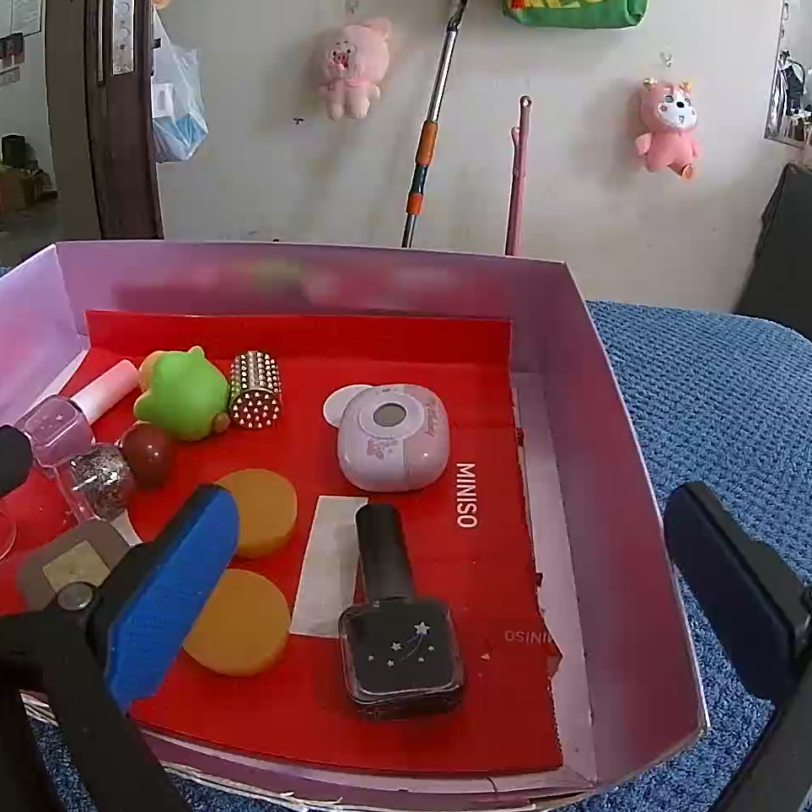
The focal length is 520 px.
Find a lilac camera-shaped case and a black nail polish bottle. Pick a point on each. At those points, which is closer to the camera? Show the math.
Lilac camera-shaped case: at (394, 438), depth: about 19.9 cm
Black nail polish bottle: at (402, 623), depth: about 13.5 cm
Depths: 13.5 < 19.9
Answer: black nail polish bottle
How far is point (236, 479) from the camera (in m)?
0.184
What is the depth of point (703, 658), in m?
0.141
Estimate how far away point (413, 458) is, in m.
0.196
